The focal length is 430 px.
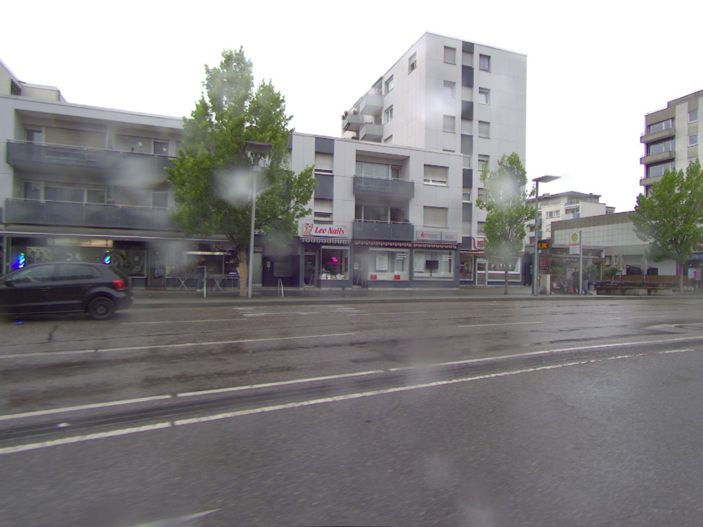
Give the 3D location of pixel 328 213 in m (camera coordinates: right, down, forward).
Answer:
(-1.41, -3.03, 27.04)

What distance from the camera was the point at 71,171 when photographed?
23.0 meters

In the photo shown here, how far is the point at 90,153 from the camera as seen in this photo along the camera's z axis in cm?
2215

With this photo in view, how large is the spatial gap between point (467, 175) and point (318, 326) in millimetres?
30321

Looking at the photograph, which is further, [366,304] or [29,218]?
[29,218]

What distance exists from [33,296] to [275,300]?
642 centimetres

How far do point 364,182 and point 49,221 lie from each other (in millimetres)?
17207

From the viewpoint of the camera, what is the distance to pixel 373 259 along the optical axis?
28.8 metres

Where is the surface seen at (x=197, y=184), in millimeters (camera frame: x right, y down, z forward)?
(-6427, -3171, 18067)

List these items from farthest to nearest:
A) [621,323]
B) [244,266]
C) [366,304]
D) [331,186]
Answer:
[331,186]
[244,266]
[366,304]
[621,323]

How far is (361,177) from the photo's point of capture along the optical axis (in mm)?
27480

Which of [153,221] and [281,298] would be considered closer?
[281,298]

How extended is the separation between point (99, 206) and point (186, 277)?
18.1ft

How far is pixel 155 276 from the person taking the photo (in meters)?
26.5

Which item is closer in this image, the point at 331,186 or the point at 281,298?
the point at 281,298

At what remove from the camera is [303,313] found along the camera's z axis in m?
11.3

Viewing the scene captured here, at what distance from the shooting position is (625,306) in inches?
615

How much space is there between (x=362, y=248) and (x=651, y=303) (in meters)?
16.3

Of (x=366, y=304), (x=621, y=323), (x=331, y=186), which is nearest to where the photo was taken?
(x=621, y=323)

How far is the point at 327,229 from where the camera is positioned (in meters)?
26.8

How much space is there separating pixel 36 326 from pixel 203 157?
1013 cm

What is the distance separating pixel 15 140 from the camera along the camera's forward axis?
2103 centimetres

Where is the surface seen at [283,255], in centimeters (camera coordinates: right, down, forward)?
(-442, -48, 2820)
